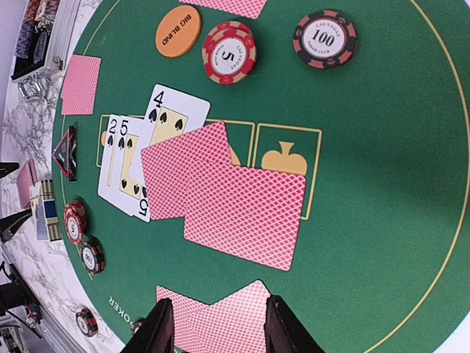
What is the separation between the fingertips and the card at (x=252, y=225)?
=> 9.1 cm
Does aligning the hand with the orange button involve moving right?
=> no
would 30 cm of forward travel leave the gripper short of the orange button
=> no
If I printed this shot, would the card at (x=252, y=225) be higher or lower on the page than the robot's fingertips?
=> higher
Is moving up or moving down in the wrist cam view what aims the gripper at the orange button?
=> up
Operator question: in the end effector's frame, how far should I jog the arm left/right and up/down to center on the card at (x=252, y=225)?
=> right: 2.3 cm, down: 2.2 cm
